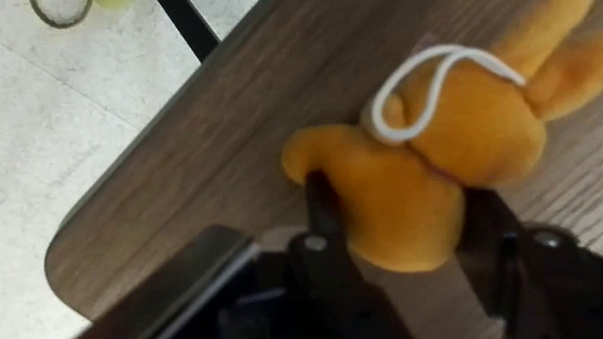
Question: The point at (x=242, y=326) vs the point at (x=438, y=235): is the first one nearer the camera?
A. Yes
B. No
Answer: A

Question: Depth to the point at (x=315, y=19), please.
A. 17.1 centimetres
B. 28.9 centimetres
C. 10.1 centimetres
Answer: A

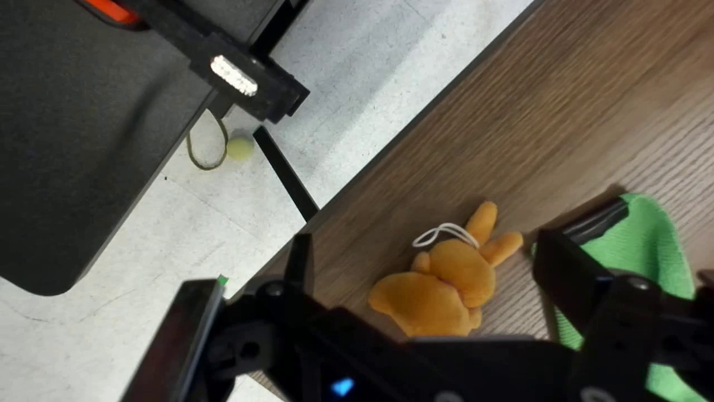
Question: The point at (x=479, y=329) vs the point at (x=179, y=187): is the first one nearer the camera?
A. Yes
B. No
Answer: A

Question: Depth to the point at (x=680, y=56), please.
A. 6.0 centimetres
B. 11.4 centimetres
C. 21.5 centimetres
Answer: C

